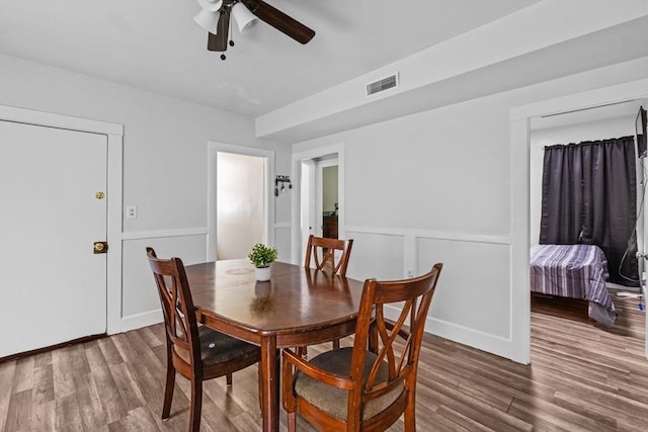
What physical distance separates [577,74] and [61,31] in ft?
12.1

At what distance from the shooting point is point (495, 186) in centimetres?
257

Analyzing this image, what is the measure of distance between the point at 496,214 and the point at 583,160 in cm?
365

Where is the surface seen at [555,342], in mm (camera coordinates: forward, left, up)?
(2777, -2129, -1164)

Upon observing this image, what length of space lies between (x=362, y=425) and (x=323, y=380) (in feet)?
0.72

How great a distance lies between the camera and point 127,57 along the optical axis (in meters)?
2.48

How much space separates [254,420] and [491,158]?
8.64 feet

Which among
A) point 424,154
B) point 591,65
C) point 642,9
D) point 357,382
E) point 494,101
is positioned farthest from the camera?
point 424,154

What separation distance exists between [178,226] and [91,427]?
6.71 ft

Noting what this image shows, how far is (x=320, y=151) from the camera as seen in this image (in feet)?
13.4

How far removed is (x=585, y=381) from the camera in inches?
84.1

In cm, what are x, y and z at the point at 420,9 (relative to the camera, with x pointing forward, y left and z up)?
(188, -60, 129)

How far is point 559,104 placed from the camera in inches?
88.4

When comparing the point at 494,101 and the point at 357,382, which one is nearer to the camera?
the point at 357,382

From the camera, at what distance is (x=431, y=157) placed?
2988mm

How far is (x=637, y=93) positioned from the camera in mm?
1978

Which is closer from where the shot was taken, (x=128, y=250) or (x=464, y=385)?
(x=464, y=385)

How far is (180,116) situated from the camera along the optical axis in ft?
11.2

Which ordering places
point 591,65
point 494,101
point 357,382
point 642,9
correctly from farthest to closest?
1. point 494,101
2. point 591,65
3. point 642,9
4. point 357,382

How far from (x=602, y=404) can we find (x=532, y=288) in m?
1.96

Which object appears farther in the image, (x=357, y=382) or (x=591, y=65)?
(x=591, y=65)

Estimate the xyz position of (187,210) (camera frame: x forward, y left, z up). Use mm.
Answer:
(3482, 1571, 58)

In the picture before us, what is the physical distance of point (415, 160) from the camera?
3.11 m
